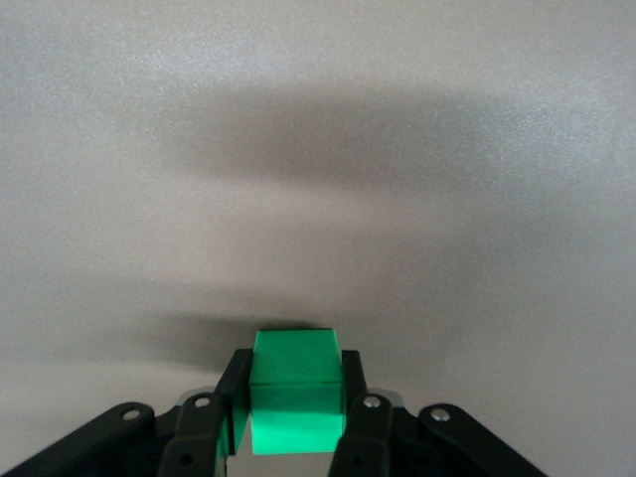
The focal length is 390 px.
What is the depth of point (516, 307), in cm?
16.9
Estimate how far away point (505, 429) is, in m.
0.193
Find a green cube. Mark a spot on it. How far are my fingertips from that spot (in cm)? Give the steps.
Where the fingertips would meet: pixel (296, 388), depth ≈ 16.4 cm
Green cube: pixel (295, 391), depth ≈ 13.5 cm
Forward = object depth - fingertip depth = 13.5 - 16.4 = -2.9 cm
Right of the fingertips ≈ 0.1 cm
Down from the fingertips ≈ -1.0 cm
Total distance = √(forward² + right² + down²) = √((-2.9)² + 0.1² + (-1.0)²) = 3.1 cm
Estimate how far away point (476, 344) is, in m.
0.174
